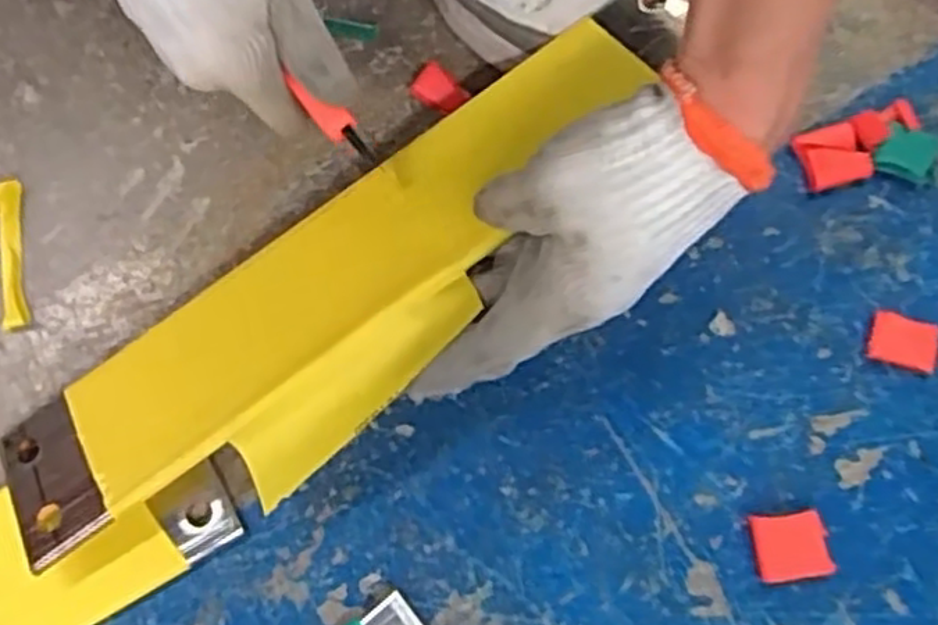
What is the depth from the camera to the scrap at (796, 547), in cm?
41.7
